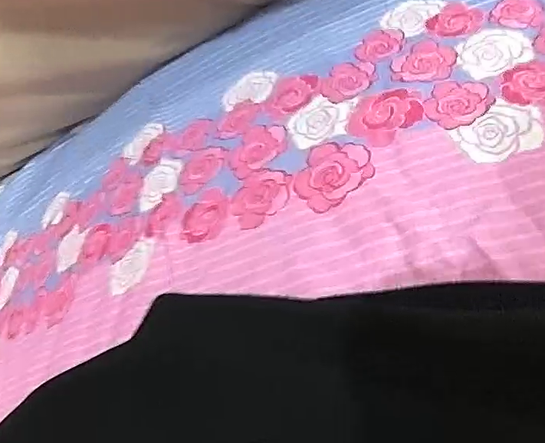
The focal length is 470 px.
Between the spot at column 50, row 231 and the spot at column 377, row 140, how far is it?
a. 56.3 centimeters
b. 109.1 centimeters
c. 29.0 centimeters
c.
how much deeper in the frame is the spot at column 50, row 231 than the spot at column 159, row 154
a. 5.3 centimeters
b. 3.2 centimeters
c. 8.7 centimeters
a.
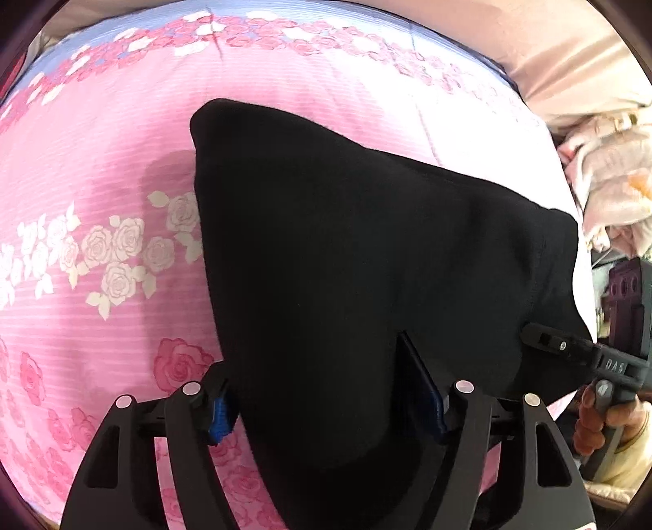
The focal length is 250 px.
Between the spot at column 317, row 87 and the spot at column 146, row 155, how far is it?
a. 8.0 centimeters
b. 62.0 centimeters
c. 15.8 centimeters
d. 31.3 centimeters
c.
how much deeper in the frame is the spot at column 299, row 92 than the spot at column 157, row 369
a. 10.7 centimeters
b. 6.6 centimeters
b.
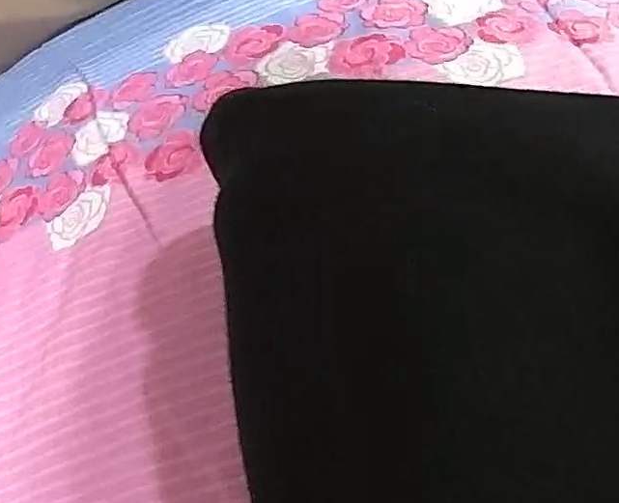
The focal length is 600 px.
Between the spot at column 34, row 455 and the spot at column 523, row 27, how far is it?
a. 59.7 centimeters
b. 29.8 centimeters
b.
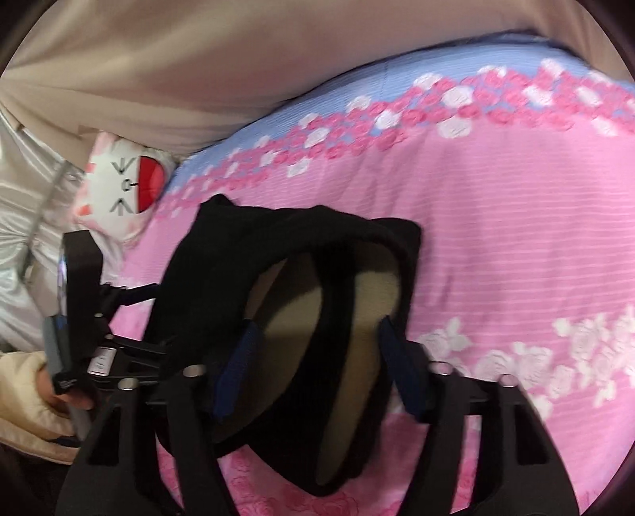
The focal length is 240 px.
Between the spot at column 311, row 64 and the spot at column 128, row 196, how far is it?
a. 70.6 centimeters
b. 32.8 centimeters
a.
